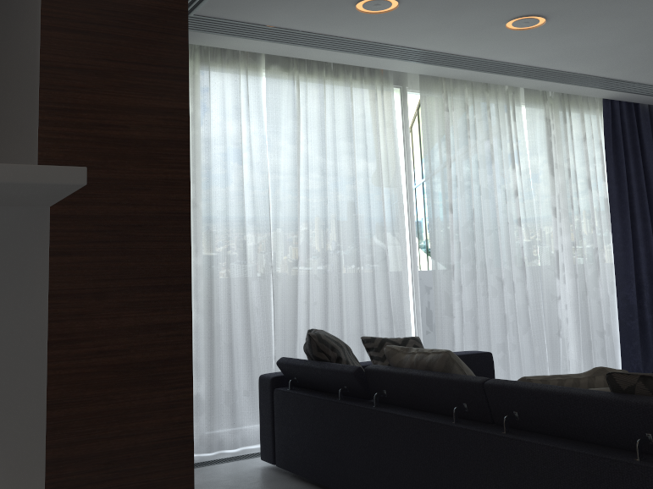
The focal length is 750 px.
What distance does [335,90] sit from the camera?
540cm

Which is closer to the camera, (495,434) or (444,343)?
(495,434)

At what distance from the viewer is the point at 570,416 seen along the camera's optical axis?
2494mm

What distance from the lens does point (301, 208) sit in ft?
17.0

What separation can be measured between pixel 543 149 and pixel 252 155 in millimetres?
2688

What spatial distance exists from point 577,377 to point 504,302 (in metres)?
3.21

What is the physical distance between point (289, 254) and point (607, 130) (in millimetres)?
3428

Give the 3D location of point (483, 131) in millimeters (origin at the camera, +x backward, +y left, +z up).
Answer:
(-5975, -1270, 913)

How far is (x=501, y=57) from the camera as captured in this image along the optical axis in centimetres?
528

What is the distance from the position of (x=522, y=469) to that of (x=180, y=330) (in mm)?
1325

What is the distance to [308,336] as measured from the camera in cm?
393

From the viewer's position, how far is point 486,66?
5.46 metres

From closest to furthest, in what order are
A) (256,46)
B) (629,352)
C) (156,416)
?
(156,416) → (256,46) → (629,352)

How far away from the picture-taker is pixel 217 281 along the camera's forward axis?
4855mm

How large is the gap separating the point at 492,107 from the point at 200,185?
104 inches

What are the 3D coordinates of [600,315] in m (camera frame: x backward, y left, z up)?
(-6.44, -2.33, -0.61)

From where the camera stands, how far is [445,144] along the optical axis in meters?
5.71

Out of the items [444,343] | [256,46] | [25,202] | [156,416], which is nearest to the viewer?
[25,202]

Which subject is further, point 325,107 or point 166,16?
point 325,107

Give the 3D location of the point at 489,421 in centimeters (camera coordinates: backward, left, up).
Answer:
(-287, -61, -66)

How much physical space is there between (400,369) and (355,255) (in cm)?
203

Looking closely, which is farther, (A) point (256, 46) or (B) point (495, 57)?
(B) point (495, 57)

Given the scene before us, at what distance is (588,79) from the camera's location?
5964 millimetres
